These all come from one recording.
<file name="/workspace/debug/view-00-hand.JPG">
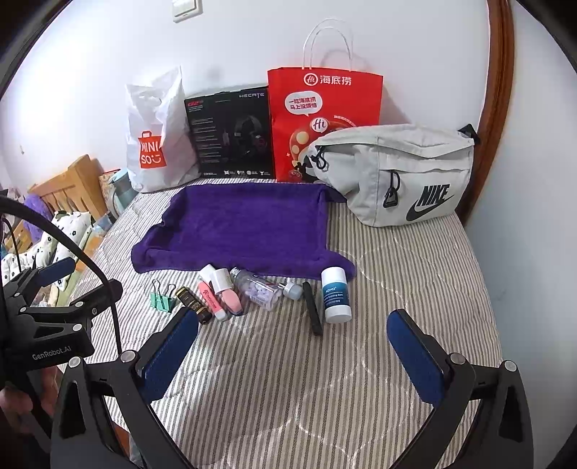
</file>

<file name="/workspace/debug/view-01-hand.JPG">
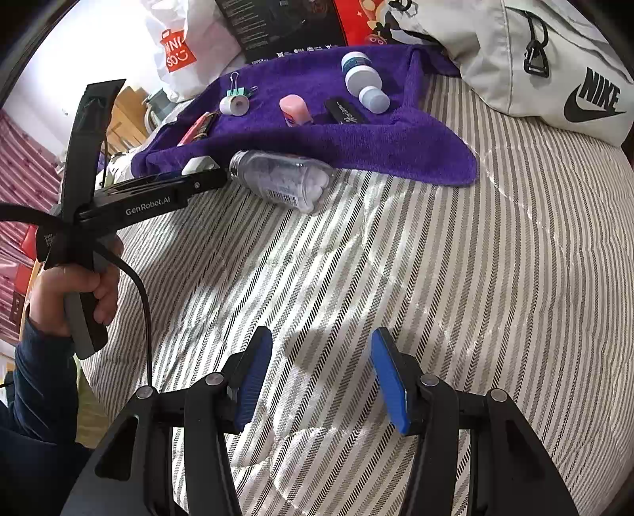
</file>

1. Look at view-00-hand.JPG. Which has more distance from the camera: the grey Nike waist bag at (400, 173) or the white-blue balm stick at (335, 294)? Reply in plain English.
I'd go with the grey Nike waist bag.
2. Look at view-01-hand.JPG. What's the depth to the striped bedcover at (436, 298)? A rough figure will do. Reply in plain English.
The striped bedcover at (436, 298) sits about 12 cm away.
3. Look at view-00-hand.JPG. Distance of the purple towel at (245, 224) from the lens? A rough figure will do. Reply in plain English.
The camera is 43 cm from the purple towel at (245, 224).
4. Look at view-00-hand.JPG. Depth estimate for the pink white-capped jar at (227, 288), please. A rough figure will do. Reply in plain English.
The camera is 30 cm from the pink white-capped jar at (227, 288).
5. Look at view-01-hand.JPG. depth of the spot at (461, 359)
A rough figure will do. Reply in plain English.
That's 11 cm.
